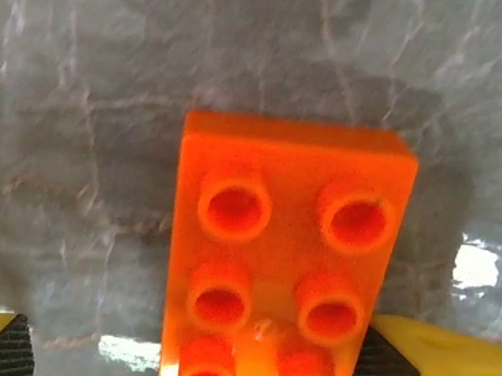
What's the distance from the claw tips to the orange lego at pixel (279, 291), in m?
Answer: 0.024 metres
